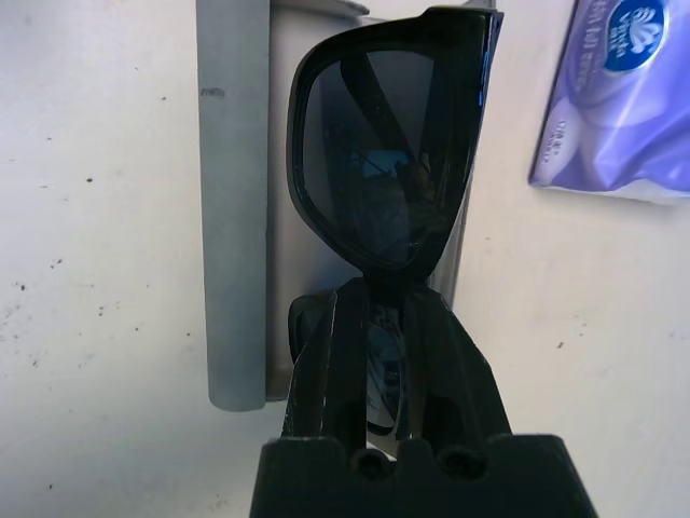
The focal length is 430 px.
the spot at [475, 244] or the black sunglasses at [388, 162] nearer camera: The black sunglasses at [388, 162]
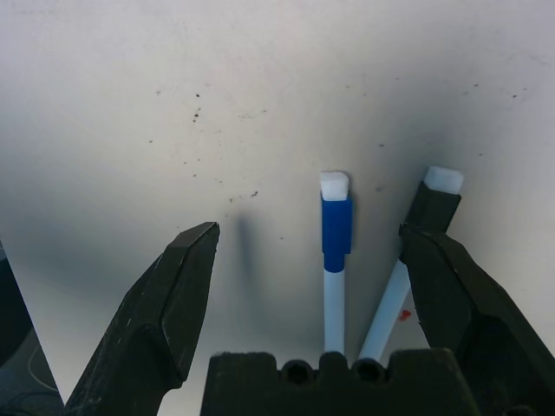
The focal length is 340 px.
the black-capped pen at [433, 208] or the spot at [250, 321] nearer camera: The black-capped pen at [433, 208]
